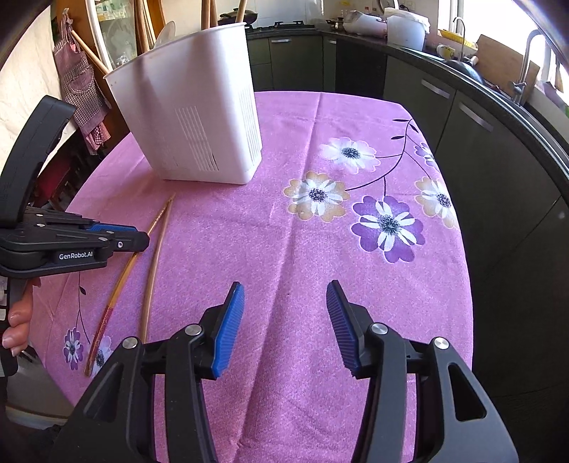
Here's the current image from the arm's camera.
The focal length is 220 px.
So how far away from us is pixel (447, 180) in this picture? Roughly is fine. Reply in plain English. It's roughly 536 mm from the lens.
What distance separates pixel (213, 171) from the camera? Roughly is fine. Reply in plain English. Approximately 212 mm.
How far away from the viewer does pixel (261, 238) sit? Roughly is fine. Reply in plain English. Approximately 184 mm.
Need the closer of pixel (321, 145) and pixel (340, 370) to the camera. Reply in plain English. Pixel (340, 370) sits closer.
